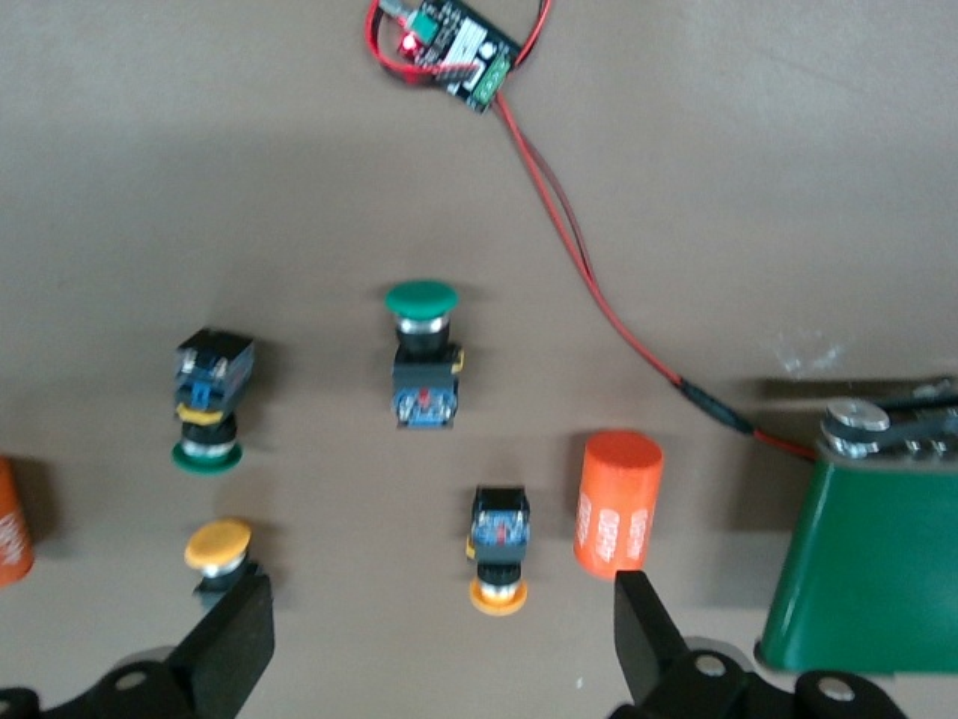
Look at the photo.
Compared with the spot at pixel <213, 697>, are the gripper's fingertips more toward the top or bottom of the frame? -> Top
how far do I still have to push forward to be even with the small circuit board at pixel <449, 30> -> ~11.8 cm
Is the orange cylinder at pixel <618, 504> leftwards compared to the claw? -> No
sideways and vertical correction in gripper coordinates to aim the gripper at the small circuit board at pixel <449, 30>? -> Left: 0.5 cm, up: 20.6 cm
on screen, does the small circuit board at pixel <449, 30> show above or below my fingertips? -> Above
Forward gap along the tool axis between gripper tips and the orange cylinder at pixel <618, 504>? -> ~16.6 cm
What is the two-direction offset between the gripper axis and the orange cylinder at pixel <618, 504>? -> Right: 8.8 cm, down: 3.2 cm
